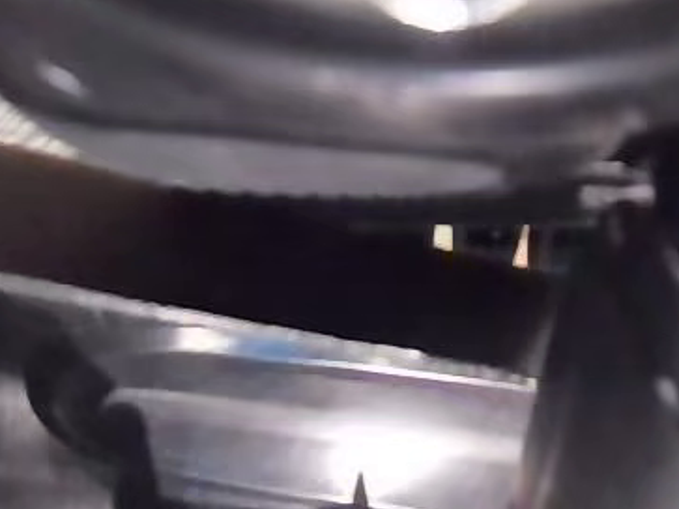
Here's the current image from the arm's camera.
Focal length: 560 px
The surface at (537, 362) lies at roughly 73 mm from the camera.
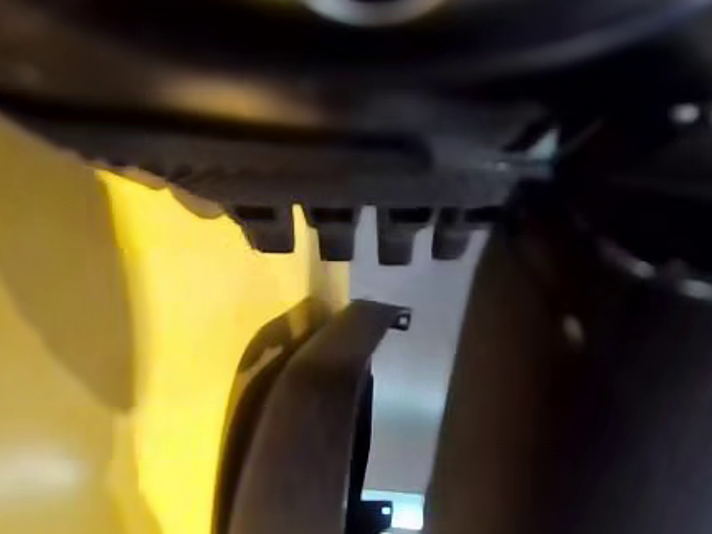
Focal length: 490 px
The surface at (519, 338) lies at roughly 54 mm from the camera.
